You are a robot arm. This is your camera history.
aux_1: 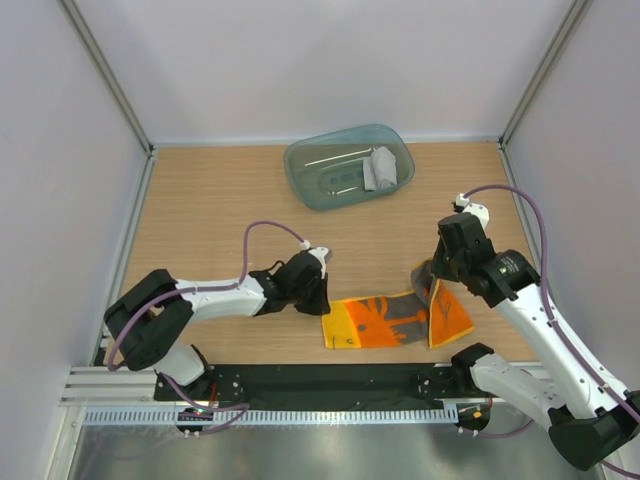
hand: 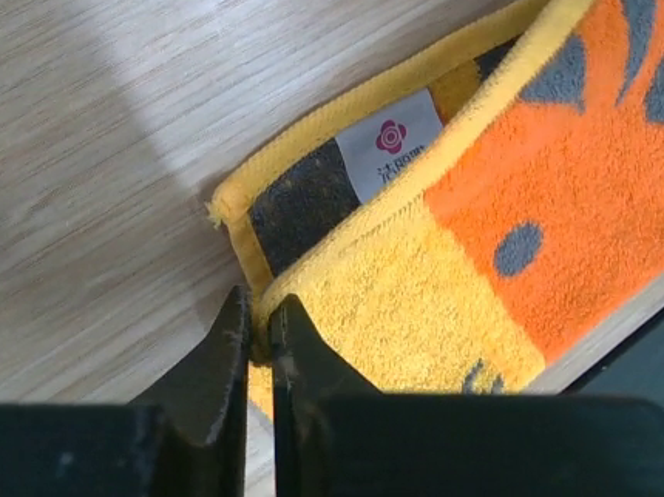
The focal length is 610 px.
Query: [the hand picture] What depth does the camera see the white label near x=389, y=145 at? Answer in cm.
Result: 16.4 centimeters or so.
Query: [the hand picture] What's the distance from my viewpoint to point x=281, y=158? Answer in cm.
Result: Depth: 15.0 centimeters.
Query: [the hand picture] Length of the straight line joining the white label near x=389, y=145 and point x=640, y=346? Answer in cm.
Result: 16.7 centimeters
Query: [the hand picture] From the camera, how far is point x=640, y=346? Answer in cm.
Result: 26.6 centimeters or so.
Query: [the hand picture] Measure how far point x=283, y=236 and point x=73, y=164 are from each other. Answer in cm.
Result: Straight line: 5.5 centimeters.
